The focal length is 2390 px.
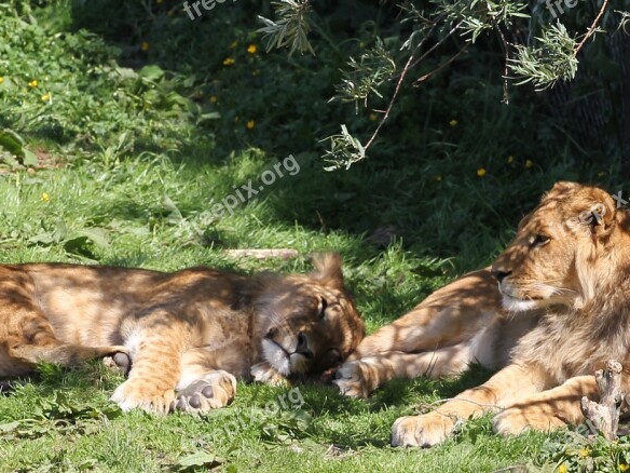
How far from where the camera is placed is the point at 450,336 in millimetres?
14823

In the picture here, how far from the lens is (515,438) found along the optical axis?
1125 cm

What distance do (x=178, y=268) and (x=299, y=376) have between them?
357 centimetres

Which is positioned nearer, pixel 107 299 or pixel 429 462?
pixel 429 462

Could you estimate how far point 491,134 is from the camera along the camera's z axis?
2078 centimetres

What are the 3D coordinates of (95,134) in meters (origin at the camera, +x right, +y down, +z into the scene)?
(-1.95, -0.91, 21.22)

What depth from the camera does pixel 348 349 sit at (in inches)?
572

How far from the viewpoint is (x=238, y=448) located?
1114 centimetres

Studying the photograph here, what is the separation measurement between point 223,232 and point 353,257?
3.60 ft

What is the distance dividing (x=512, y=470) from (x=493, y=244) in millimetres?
7912

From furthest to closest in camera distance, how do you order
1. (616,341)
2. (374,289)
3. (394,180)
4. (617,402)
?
(394,180) → (374,289) → (616,341) → (617,402)

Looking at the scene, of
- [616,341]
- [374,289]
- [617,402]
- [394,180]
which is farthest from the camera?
[394,180]

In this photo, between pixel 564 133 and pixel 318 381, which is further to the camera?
pixel 564 133

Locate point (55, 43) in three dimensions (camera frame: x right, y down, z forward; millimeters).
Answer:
(-2564, -1904, 23612)

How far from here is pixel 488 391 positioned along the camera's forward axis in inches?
502

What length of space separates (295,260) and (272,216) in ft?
5.57

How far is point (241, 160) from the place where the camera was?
20.9 m

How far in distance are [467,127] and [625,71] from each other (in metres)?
2.69

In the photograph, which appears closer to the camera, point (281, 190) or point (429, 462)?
point (429, 462)

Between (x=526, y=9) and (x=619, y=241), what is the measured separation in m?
6.85

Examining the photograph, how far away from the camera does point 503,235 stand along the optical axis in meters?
18.4

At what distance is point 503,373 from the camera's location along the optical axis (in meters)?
13.2

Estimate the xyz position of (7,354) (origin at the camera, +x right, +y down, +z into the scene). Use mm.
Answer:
(-1727, 663, 13392)
